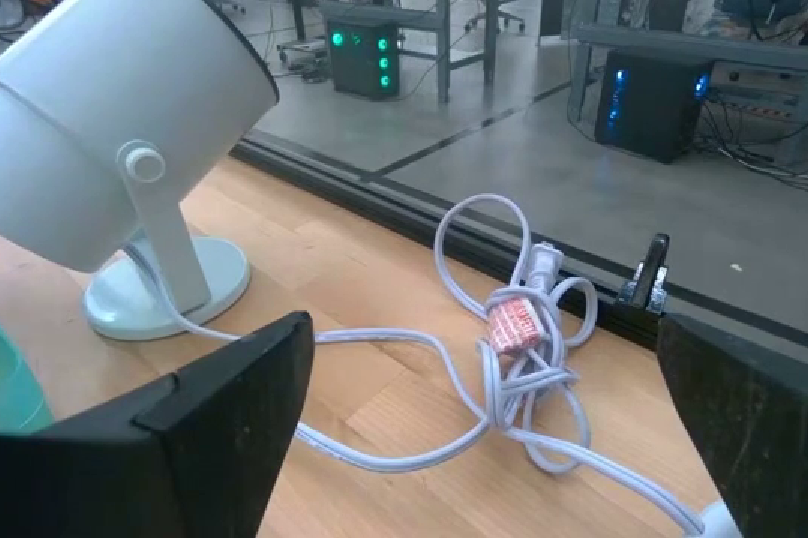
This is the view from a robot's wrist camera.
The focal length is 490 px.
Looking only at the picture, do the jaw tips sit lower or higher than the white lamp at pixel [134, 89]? Lower
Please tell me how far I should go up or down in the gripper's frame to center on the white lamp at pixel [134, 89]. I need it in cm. Up 5.6 cm
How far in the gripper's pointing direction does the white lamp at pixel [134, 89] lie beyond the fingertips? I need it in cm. 15.9 cm
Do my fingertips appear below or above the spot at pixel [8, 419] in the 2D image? Above
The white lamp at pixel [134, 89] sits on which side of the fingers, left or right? Left
